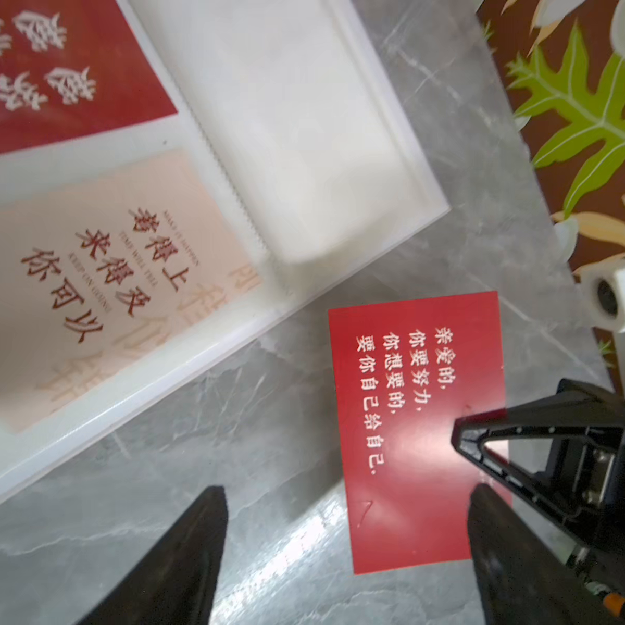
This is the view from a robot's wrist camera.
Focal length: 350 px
(1) is it lined up with the red card at <419, 363> within 1.4 inches or not
Solution: no
(2) how far do the fingers have to go forward to get to the red card at <419, 363>
(in inches) Number only.
Solution: 3.9
